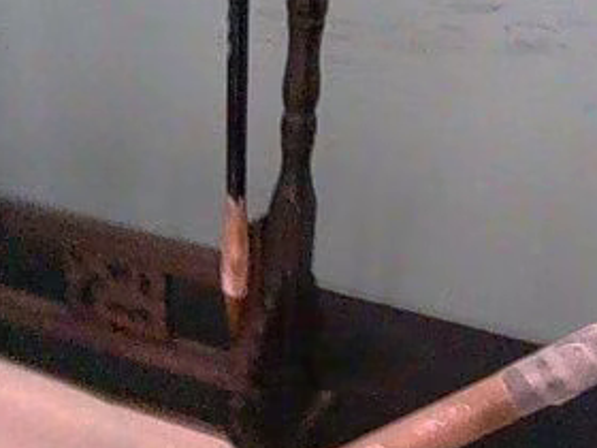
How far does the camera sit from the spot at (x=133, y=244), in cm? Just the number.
34.6

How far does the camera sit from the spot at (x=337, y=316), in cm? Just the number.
50.0

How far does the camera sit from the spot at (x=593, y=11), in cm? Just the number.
40.3

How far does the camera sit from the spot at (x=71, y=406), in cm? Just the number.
41.4

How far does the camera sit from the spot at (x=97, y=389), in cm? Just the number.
42.6

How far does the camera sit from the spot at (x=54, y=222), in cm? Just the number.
35.9

